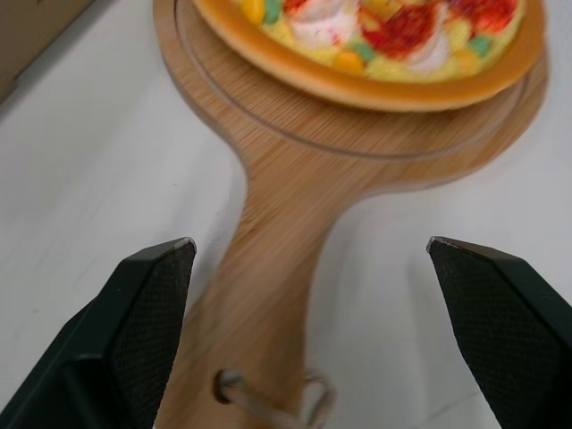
[INFO] 3D distance between pixel <152, 117> and pixel <424, 371>: 139 millimetres
[INFO] pixel <133, 239> z distance from camera: 123 millimetres
[INFO] handle (x, y): <268, 294>
